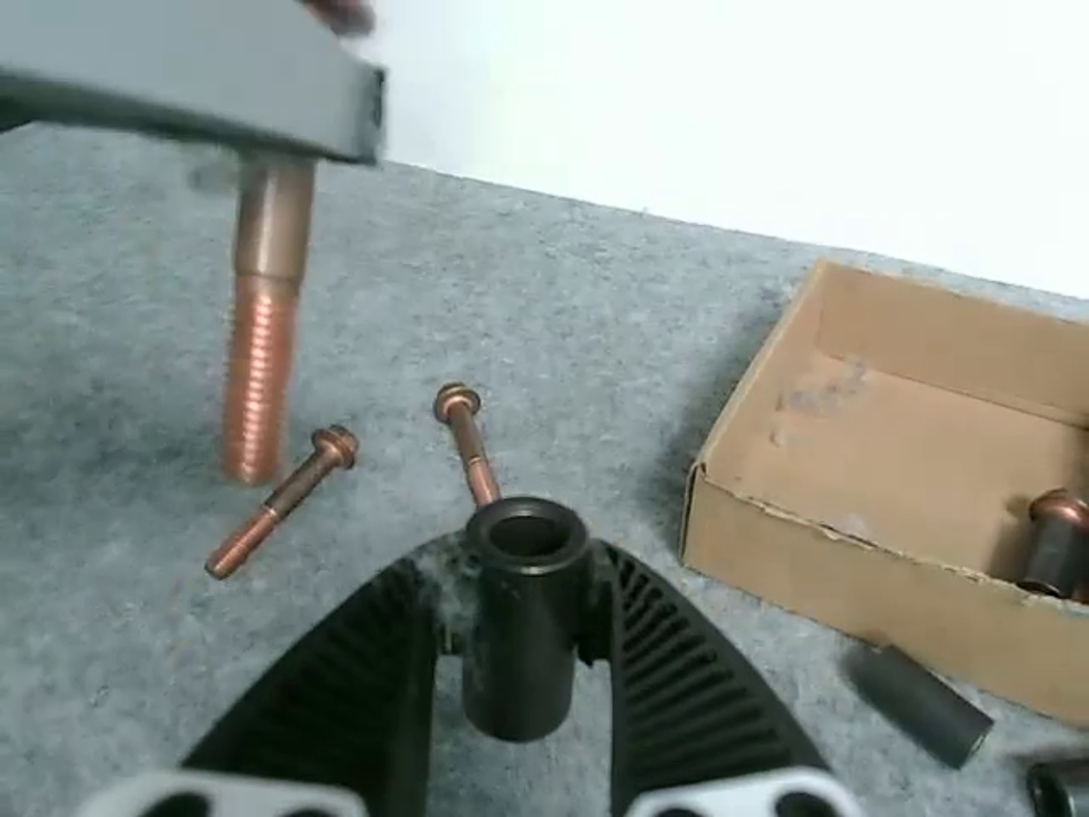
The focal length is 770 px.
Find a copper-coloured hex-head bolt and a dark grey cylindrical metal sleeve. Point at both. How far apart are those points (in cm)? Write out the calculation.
Copper-coloured hex-head bolt: pixel (334, 443), depth ≈ 31.7 cm
Dark grey cylindrical metal sleeve: pixel (897, 685), depth ≈ 23.0 cm
Difference across the image ≈ 20.6 cm
Depth difference = 31.7 − 23.0 = 8.7 cm
Straight-line distance = √(difference across the image² + depth difference²) = √(20.6² + 8.7²) = 22.4 cm
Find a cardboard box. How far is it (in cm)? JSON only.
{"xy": [878, 451], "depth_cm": 32.4}
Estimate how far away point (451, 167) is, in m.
0.555
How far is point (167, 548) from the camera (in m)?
0.289
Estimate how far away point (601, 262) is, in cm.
45.4
